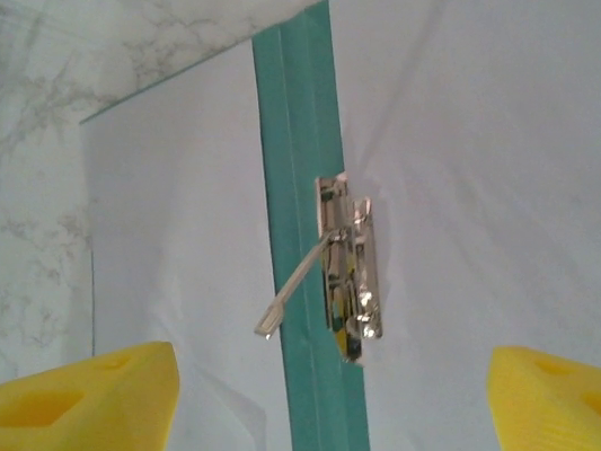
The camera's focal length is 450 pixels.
Prompt: What's the approach distance from the fingertips to the small silver metal clip seen at (347, 271)?
[A] 199 millimetres [B] 72 millimetres [C] 120 millimetres [D] 44 millimetres
Response: C

Prompt: distance left right from fingers to the small silver metal clip seen at (347, 271)?
Response: 7 millimetres right

